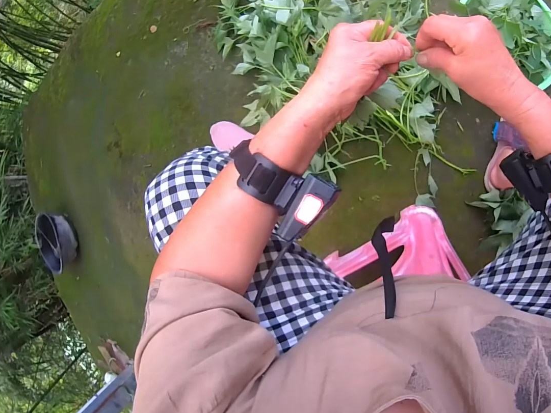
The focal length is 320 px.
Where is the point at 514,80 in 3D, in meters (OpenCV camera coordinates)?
(0.204, -0.112, 0.200)

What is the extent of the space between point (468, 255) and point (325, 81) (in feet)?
2.282

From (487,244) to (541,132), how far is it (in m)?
0.608

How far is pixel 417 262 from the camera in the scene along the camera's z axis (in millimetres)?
526

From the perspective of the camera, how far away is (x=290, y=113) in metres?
0.273

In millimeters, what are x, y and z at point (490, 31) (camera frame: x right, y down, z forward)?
(180, -157, 196)

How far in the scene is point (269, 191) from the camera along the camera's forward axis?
0.284 meters

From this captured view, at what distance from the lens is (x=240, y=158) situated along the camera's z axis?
0.949ft

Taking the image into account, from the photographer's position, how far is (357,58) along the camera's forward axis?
249mm

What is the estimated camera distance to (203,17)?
81.5cm

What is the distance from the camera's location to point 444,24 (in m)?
0.217

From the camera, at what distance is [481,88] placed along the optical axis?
219 millimetres

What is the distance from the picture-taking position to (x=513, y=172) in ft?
0.857

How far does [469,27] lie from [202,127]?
0.788 meters

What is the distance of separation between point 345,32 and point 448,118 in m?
0.526

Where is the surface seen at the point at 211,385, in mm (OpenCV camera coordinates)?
(-48, 117, 182)

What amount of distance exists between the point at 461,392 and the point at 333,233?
0.662 metres
